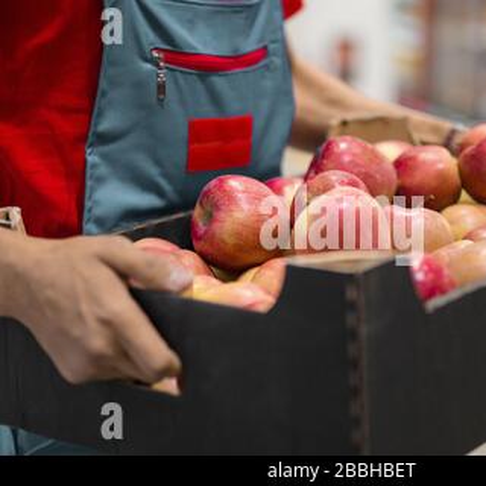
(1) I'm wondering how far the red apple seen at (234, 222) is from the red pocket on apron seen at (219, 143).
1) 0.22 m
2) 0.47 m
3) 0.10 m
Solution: 1)
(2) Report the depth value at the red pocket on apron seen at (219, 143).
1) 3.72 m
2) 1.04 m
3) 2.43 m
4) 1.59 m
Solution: 4)
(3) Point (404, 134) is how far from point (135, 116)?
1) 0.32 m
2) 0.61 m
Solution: 1)
